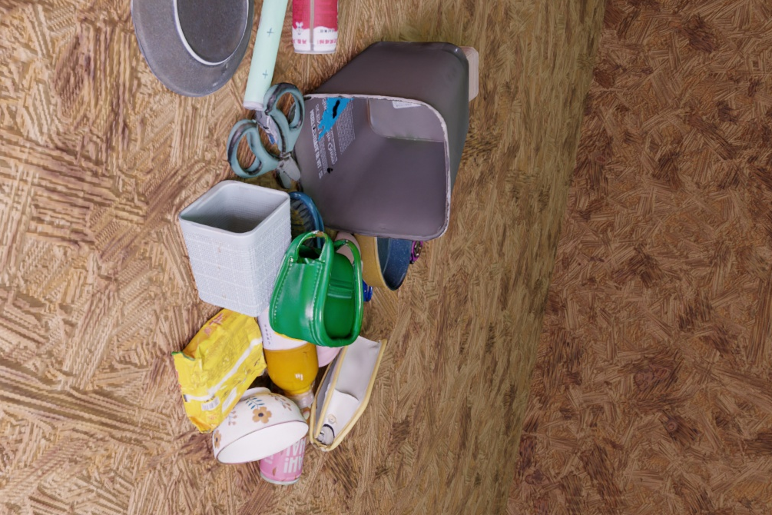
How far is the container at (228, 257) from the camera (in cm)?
74.3
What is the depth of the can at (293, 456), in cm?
93.2
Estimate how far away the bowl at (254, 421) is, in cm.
83.5
